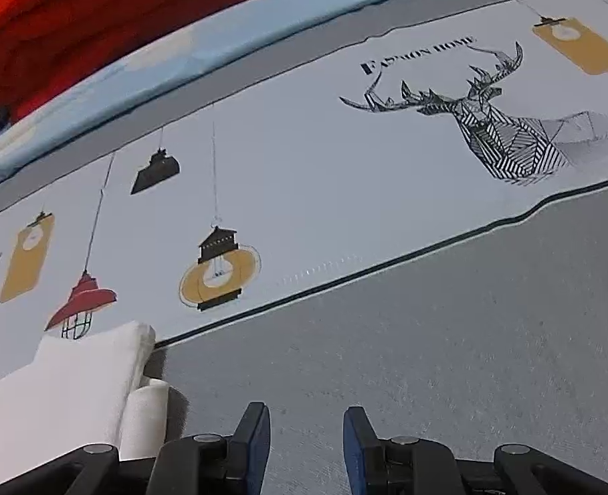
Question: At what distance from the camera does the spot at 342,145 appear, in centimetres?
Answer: 41.1

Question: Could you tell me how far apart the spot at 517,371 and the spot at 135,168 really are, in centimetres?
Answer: 43.2

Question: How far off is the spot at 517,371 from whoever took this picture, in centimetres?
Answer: 23.4

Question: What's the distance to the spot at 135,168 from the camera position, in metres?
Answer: 0.517

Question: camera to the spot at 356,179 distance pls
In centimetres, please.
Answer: 37.6

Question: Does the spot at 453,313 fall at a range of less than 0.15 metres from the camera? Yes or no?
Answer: no

